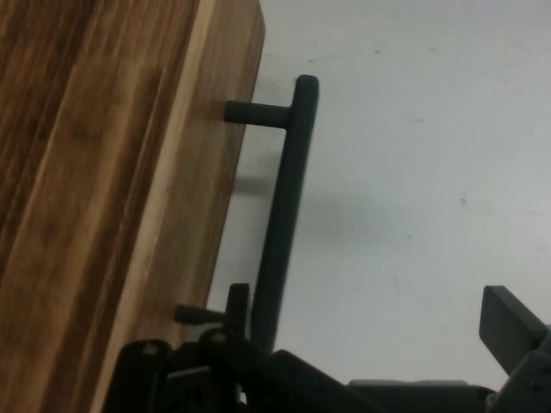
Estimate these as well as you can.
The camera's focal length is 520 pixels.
Q: What distance is there between the point at (494, 62) and the black handle bar at (280, 215)? A rough figure will do.
A: 22cm
